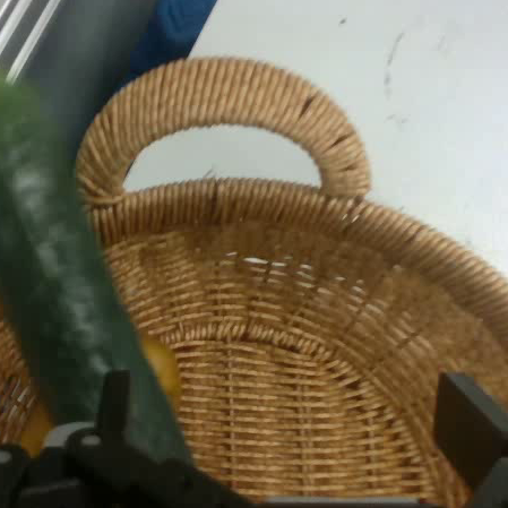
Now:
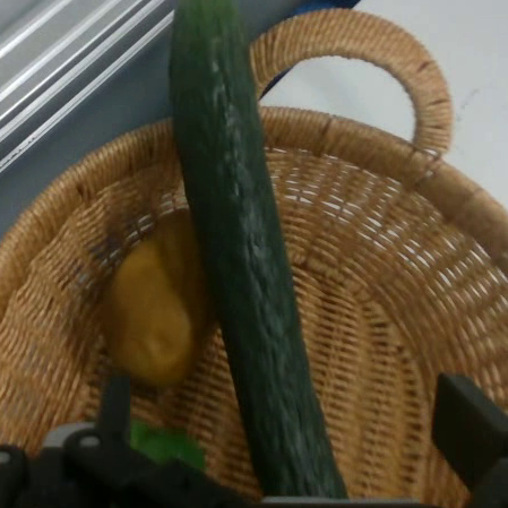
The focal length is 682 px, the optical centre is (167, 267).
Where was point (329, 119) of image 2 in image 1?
[215, 187]
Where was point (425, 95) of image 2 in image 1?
[320, 140]
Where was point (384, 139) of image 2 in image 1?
[287, 193]
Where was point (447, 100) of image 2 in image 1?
[350, 134]
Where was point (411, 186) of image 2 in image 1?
[337, 234]
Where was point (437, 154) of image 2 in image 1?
[357, 197]
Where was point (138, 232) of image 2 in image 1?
hidden
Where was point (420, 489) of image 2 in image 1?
out of view
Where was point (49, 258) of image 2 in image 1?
out of view
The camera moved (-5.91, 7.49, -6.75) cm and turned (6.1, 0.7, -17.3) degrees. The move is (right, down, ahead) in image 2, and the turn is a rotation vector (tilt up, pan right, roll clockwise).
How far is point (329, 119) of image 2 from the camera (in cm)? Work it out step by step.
Same point in image 1: (215, 187)
Lens distortion: small
Corrected for the turn = (215, 187) rotated by (-6.1, -0.7, 17.3) degrees = (217, 275)
Disparity in y = 275 − 119 = 156 px
Pixels from centre = 275 − 267 = 8 px
Depth = (focal length × move down − pixels from centre × move ahead) ÷ disparity = (682 × 7.49 − 8 × (-6.75)) ÷ 156 = (5108.18 − (-54)) ÷ 156 = 5162.18 ÷ 156 = 33.1 cm
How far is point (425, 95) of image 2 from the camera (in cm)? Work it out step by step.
Same point in image 1: (320, 140)
Lens distortion: small
Corrected for the turn = (320, 140) rotated by (-6.1, -0.7, 17.3) degrees = (329, 262)
Disparity in y = 262 − 95 = 167 px
Pixels from centre = 262 − 267 = -5 px
Depth = (focal length × move down − pixels from centre × move ahead) ÷ disparity = (682 × 7.49 − (-5) × (-6.75)) ÷ 167 = (5108.18 − 33.75) ÷ 167 = 5074.43 ÷ 167 = 30.4 cm
